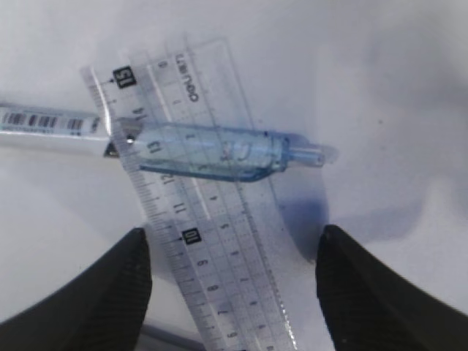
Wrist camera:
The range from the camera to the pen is 4.1 inches.
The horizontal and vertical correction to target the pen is 0.1 inches left and 1.3 inches up.
